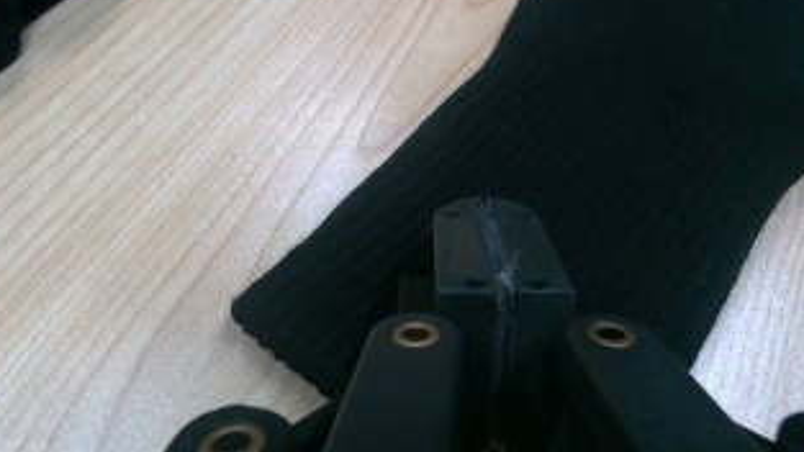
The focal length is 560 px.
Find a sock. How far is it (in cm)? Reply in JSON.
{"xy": [646, 114], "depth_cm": 13.6}
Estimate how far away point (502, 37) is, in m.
0.150
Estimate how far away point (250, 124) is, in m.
0.132
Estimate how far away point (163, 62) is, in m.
0.140
